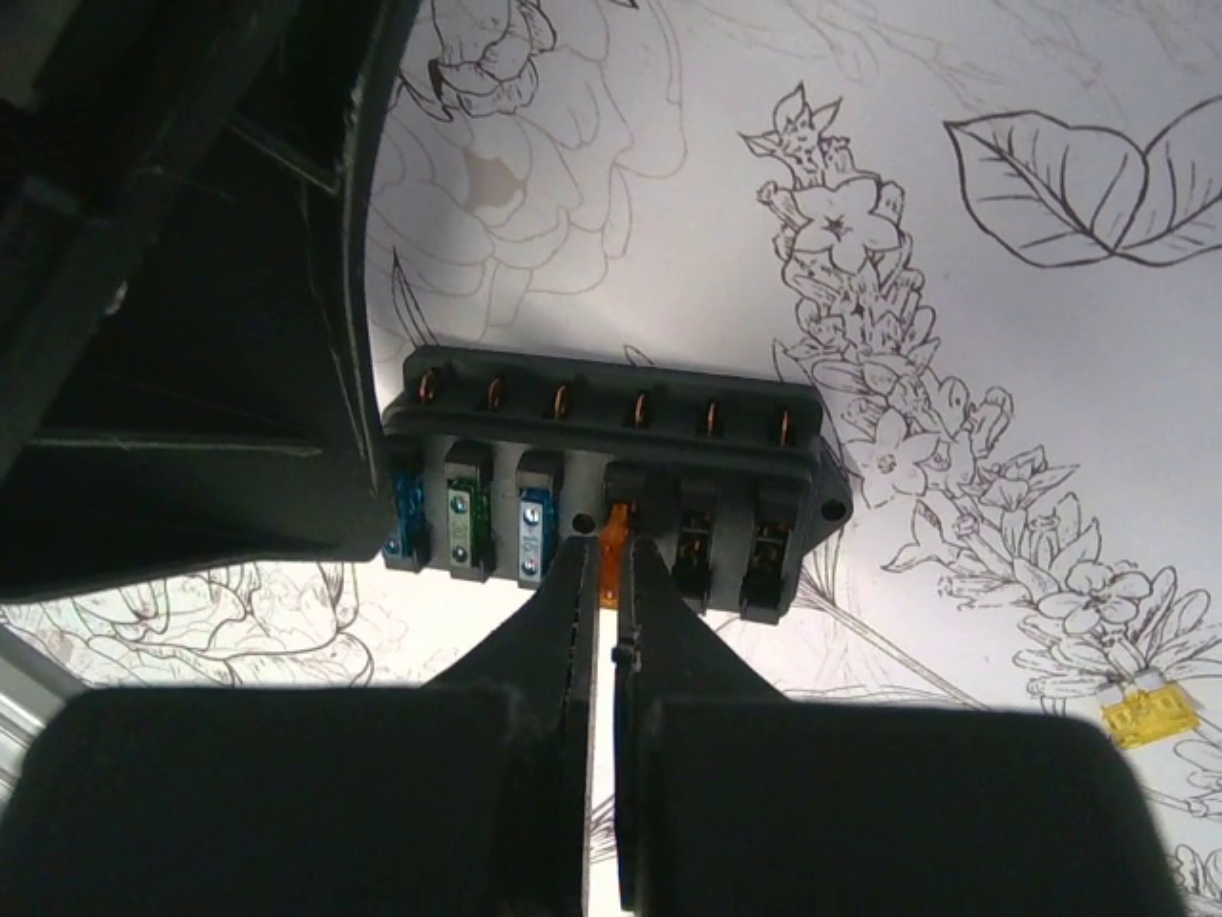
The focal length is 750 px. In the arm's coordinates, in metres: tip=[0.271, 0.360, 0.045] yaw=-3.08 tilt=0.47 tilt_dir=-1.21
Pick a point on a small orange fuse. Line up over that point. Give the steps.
Small orange fuse: at (613, 535)
Spot straight below the gripper: (596, 529)
Error right in the picture ≈ 0.005 m
Error up in the picture ≈ 0.006 m
Picture right, in the arm's axes = (cos(yaw), sin(yaw)) = (cos(-3.08), sin(-3.08)) = (-0.998, -0.062)
Picture up, in the arm's axes = (-sin(yaw), cos(yaw)) = (0.062, -0.998)
Move = error right × picture right + error up × picture up = 0.005 × (-0.998, -0.062) + 0.006 × (0.062, -0.998) = (-0.005, -0.006) m
Target = tip + move = (0.271, 0.360) + (-0.005, -0.006) = (0.266, 0.354) m
Distance to move = √((-0.005)² + (-0.006)²) = 0.008 m
Lined up already (within 0.02 m)? 0.008 < 0.02, so yes
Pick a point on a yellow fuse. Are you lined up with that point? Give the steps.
Yellow fuse: at (1156, 711)
Spot straight below the gripper: (596, 529)
Error right in the picture ≈ 0.135 m
Error up in the picture ≈ -0.054 m
Picture right, in the arm's axes = (cos(yaw), sin(yaw)) = (cos(-3.08), sin(-3.08)) = (-0.998, -0.062)
Picture up, in the arm's axes = (-sin(yaw), cos(yaw)) = (0.062, -0.998)
Move = error right × picture right + error up × picture up = 0.135 × (-0.998, -0.062) + (-0.054) × (0.062, -0.998) = (-0.138, 0.046) m
Target = tip + move = (0.271, 0.360) + (-0.138, 0.046) = (0.133, 0.406) m
Distance to move = √((-0.138)² + 0.046²) = 0.145 m
Lined up (within 0.02 m)? 0.145 ≥ 0.02, so no
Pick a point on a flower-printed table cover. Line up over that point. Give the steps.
Flower-printed table cover: at (936, 211)
Spot straight below the gripper: (596, 529)
Error right in the picture ≈ 0.064 m
Error up in the picture ≈ 0.062 m
Picture right, in the arm's axes = (cos(yaw), sin(yaw)) = (cos(-3.08), sin(-3.08)) = (-0.998, -0.062)
Picture up, in the arm's axes = (-sin(yaw), cos(yaw)) = (0.062, -0.998)
Move = error right × picture right + error up × picture up = 0.064 × (-0.998, -0.062) + 0.062 × (0.062, -0.998) = (-0.060, -0.066) m
Target = tip + move = (0.271, 0.360) + (-0.060, -0.066) = (0.211, 0.294) m
Distance to move = √((-0.060)² + (-0.066)²) = 0.089 m
Lined up already (within 0.02 m)? 0.089 ≥ 0.02, so no
